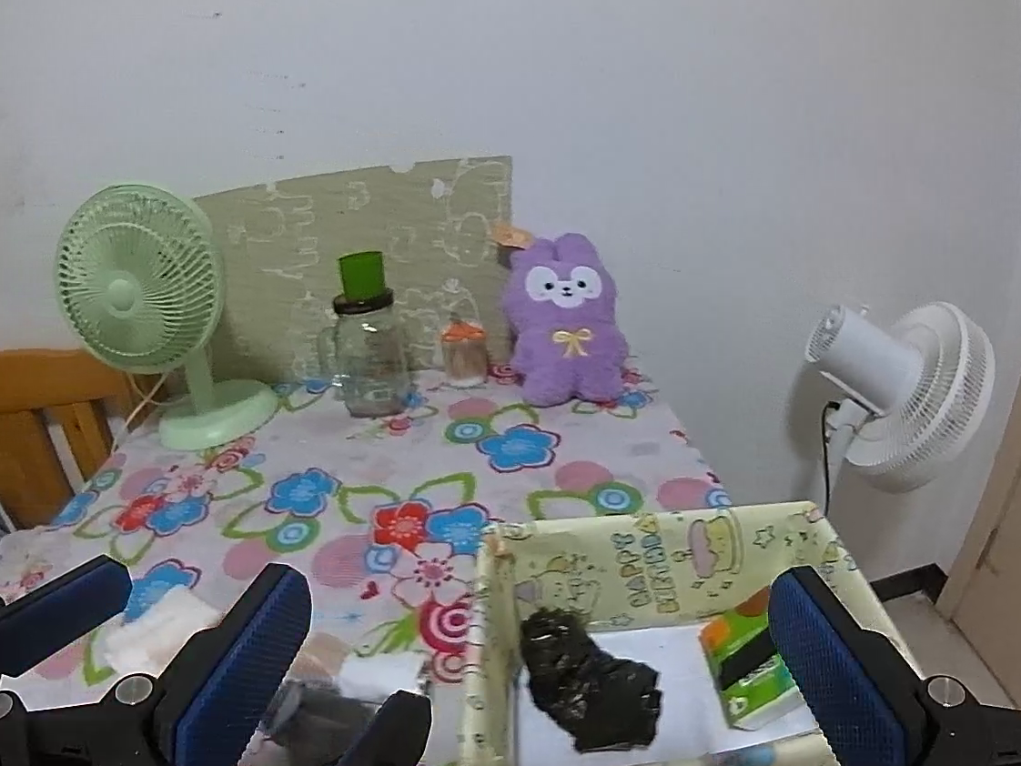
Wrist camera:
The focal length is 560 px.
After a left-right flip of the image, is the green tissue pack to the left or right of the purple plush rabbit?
left
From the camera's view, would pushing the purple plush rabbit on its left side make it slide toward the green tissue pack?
yes
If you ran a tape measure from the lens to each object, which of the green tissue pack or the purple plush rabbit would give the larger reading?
the purple plush rabbit
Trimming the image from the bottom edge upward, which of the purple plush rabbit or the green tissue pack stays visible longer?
the purple plush rabbit
